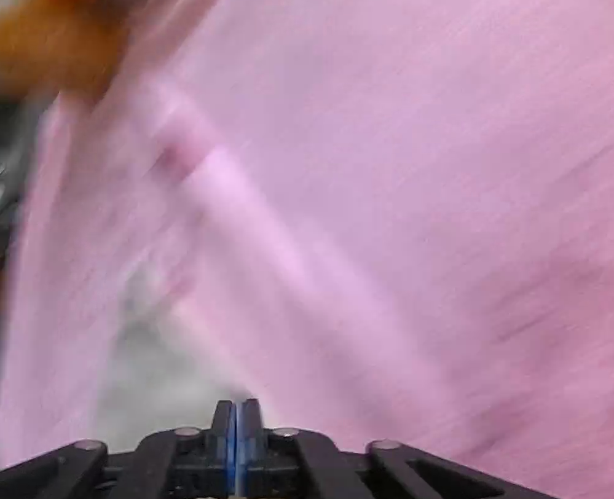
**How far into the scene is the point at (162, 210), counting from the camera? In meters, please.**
0.248 m

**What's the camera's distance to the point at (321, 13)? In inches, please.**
7.3 in

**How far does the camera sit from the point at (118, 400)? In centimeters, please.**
25.6 cm

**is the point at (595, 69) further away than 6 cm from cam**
yes

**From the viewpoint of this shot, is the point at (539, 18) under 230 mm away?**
yes

